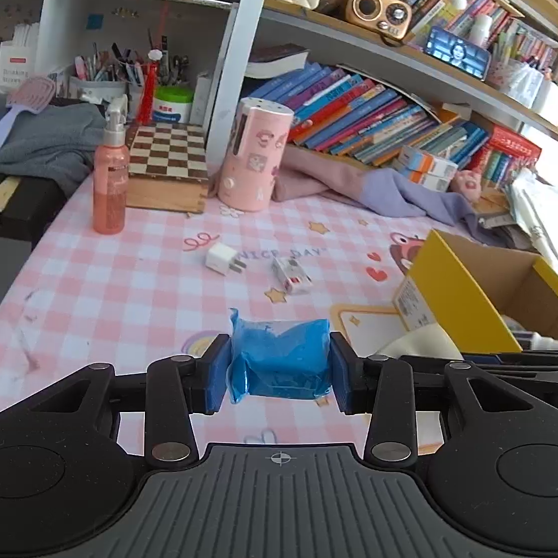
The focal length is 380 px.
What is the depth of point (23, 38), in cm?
59.8
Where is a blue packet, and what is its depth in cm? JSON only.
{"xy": [280, 359], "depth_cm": 12.9}
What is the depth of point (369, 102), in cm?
76.2
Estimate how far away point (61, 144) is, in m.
0.48
